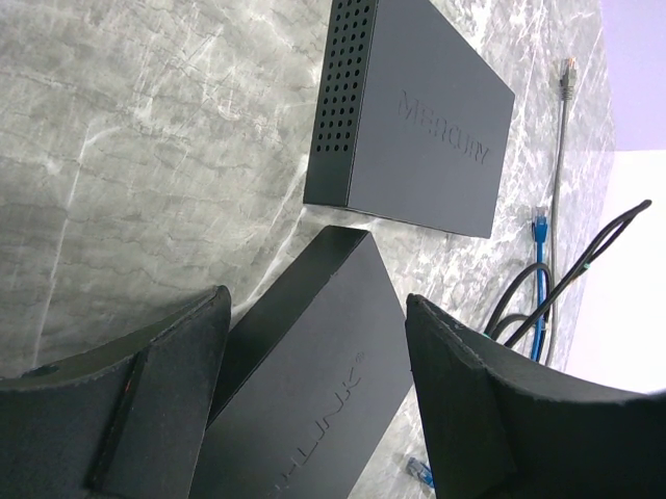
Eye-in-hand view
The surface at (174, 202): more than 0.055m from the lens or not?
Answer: Yes
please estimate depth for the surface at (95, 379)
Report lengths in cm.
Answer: About 6.9cm from the camera.
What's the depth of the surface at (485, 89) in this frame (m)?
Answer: I'd say 0.238m.
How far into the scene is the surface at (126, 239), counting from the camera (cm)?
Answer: Its depth is about 12.4cm.
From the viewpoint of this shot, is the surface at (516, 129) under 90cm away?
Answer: Yes
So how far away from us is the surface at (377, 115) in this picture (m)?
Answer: I'd say 0.166m.
